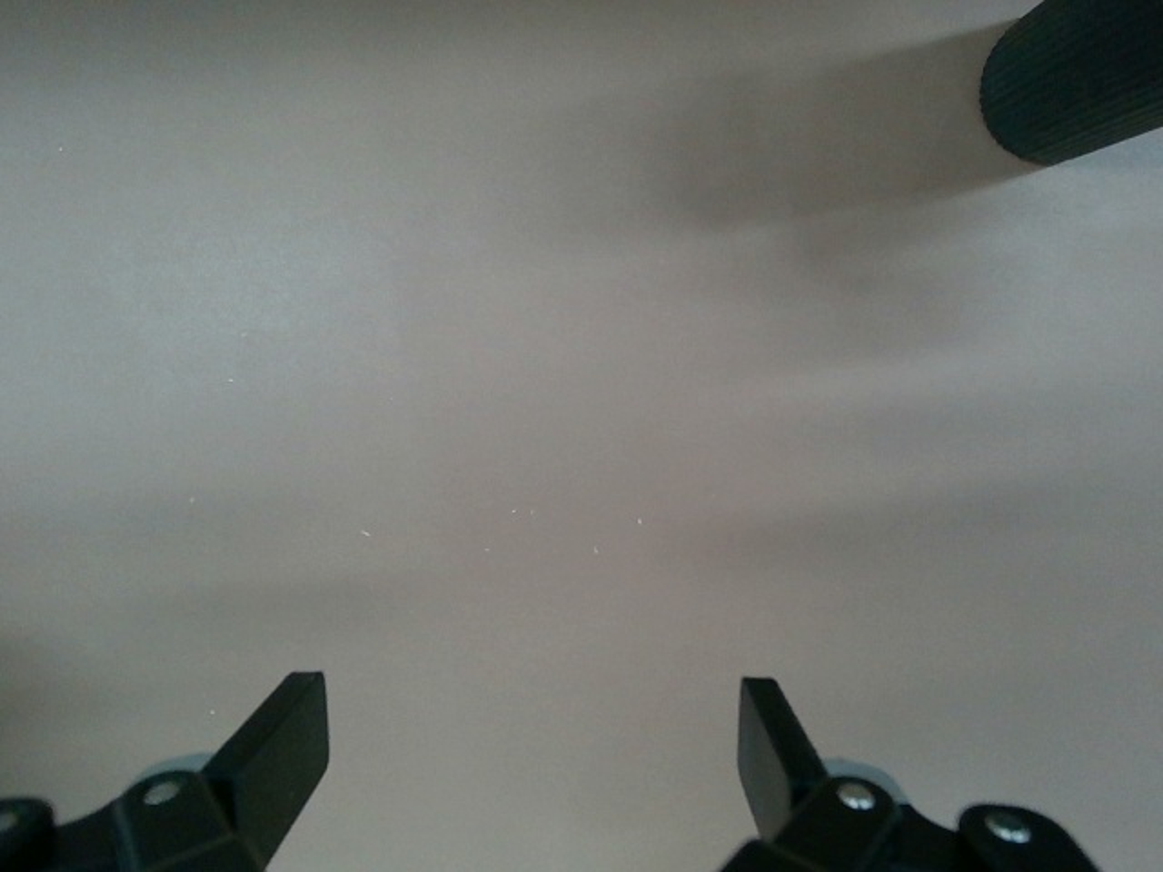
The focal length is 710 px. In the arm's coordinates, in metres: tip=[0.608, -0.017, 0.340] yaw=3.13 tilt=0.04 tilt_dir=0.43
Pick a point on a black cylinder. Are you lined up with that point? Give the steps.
Black cylinder: pixel (1073, 80)
Where the gripper would land: (583, 459)
Offset right in the picture ≈ 0.264 m
Offset up in the picture ≈ 0.216 m
Picture right, in the arm's axes = (cos(yaw), sin(yaw)) = (cos(3.13), sin(3.13)) = (-1.000, 0.012)
Picture up, in the arm's axes = (-sin(yaw), cos(yaw)) = (-0.012, -1.000)
Move = offset right × picture right + offset up × picture up = 0.264 × (-1.000, 0.012) + 0.216 × (-0.012, -1.000) = (-0.267, -0.213) m
Goal = tip + move = (0.608, -0.017) + (-0.267, -0.213) = (0.341, -0.230) m
Distance to move = √((-0.267)² + (-0.213)²) = 0.342 m
Lined up (within 0.02 m)? 0.342 ≥ 0.02, so no
